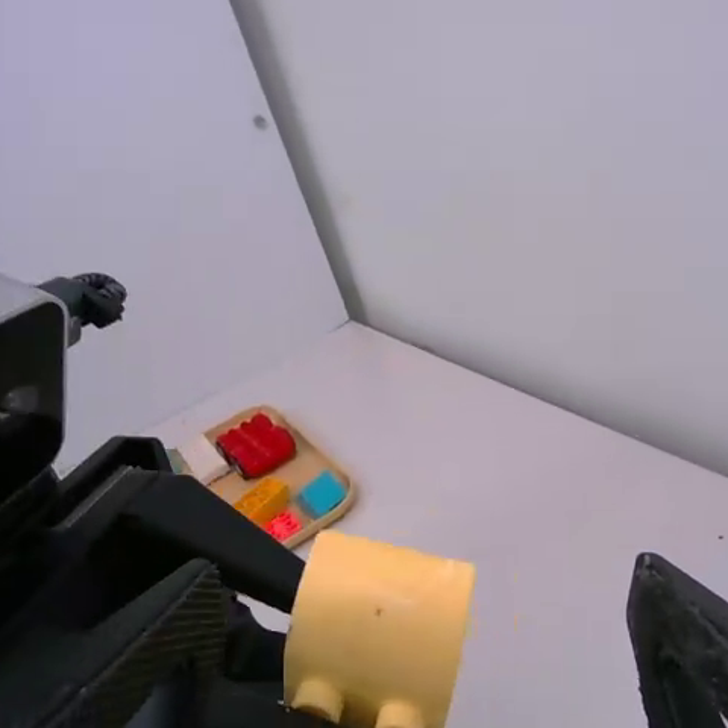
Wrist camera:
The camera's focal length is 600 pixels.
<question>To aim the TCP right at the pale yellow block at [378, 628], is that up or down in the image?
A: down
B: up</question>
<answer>A</answer>
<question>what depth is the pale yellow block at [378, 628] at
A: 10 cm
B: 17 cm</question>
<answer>A</answer>
